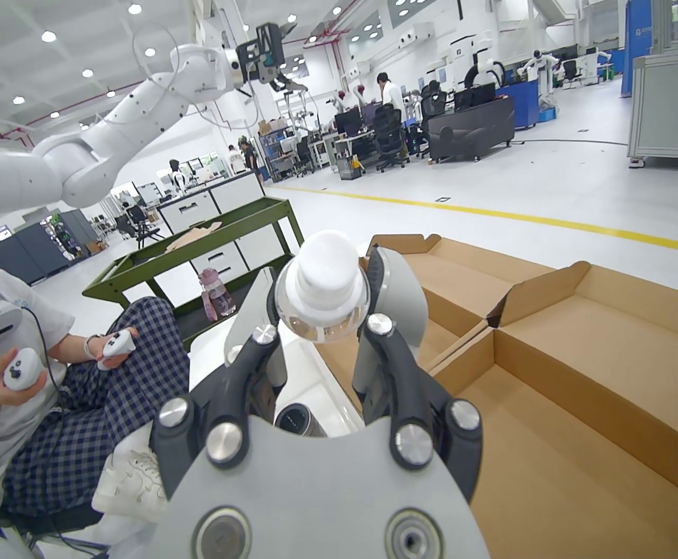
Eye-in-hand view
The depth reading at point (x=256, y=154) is 628.5 centimeters.
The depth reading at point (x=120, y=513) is 44.0 centimeters.
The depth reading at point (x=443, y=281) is 46.4 centimeters.
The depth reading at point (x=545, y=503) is 21.4 centimeters.
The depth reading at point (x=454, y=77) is 370.4 centimeters.
